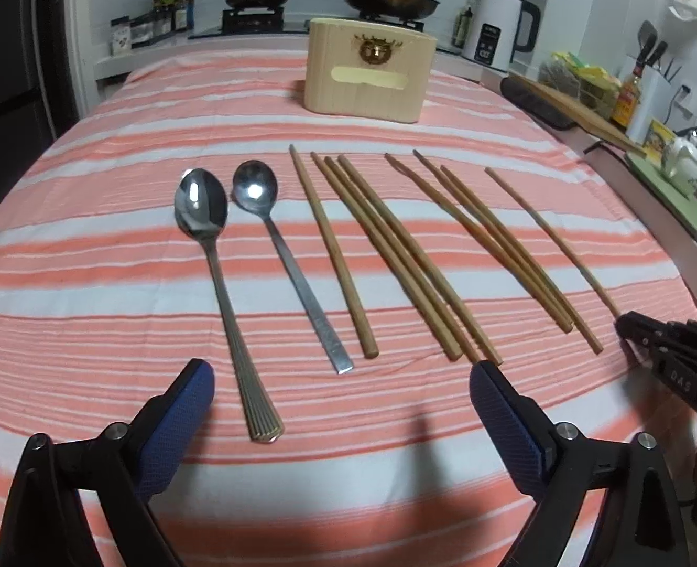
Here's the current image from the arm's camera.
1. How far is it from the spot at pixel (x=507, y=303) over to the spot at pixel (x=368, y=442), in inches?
5.3 inches
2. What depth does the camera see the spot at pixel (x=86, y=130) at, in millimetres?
318 millimetres
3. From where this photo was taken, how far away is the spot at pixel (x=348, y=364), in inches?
6.4 inches
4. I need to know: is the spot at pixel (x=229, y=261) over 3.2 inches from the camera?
yes
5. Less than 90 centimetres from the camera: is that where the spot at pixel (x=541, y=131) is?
yes
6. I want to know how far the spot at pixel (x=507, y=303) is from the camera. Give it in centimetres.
20.2 centimetres
